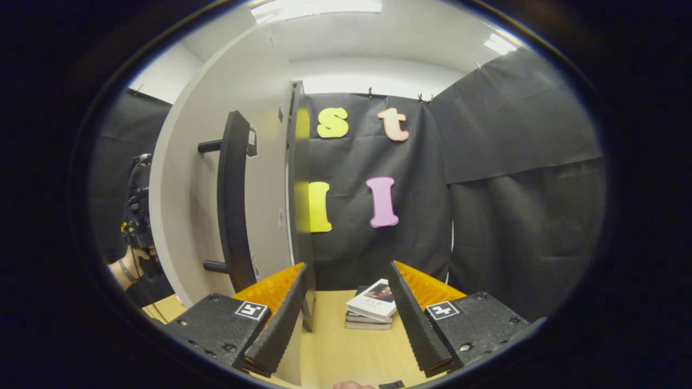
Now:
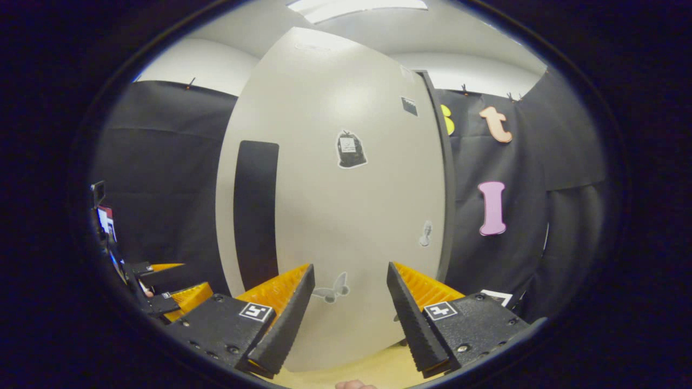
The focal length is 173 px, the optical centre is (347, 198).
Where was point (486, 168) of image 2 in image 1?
[376, 165]
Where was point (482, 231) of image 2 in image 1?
[373, 223]
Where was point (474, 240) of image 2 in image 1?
[366, 232]
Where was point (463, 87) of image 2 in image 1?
[368, 90]
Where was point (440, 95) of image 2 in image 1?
[342, 99]
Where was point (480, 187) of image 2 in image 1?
[367, 182]
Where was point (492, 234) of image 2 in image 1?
[384, 226]
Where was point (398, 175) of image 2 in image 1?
hidden
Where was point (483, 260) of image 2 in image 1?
[380, 250]
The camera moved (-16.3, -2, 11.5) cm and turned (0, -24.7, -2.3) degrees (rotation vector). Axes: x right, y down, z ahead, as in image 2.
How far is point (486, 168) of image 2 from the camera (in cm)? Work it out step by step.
In image 1: (376, 165)
Lens distortion: too large to triangulate
Depth ~ 66.7 cm
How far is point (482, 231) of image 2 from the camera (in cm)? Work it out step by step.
In image 1: (373, 223)
Lens distortion: too large to triangulate
Depth ~ 65.1 cm
